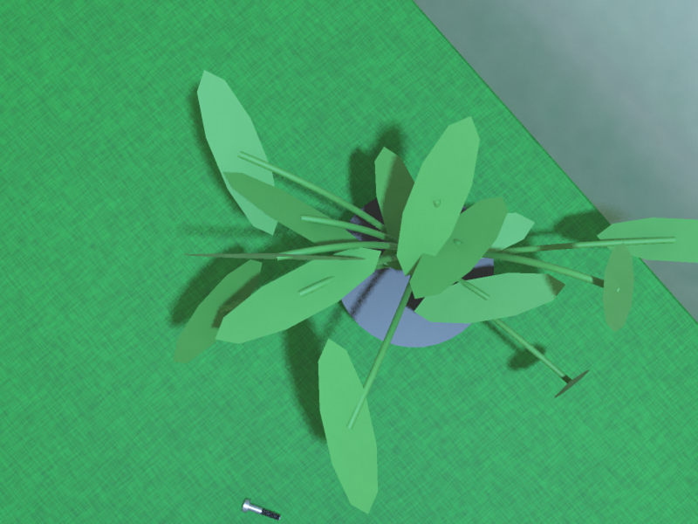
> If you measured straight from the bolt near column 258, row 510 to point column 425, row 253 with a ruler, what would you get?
41.5 cm
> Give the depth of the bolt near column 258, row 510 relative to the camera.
104.8 cm
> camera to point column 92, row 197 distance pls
107.9 cm
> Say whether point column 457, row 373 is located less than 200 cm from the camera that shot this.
yes
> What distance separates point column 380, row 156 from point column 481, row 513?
35.7 cm
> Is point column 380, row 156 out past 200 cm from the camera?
no
